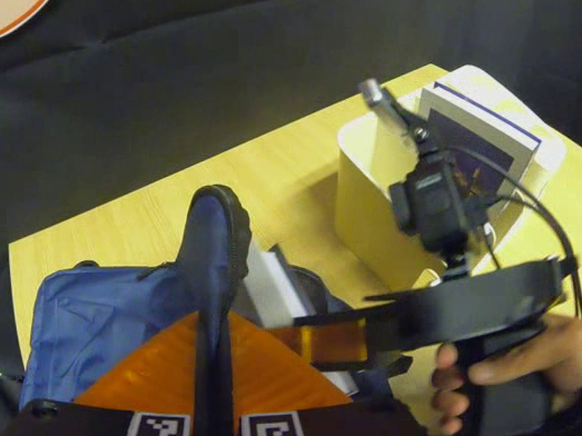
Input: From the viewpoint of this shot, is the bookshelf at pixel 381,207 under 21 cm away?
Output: No
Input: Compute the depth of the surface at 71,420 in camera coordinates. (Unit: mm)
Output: 59
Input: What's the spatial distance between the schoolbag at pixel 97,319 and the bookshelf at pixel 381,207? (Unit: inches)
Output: 14.1
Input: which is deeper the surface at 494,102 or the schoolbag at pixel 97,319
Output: surface at 494,102
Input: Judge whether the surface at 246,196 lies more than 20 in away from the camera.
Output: Yes
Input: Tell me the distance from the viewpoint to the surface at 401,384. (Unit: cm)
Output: 40.7
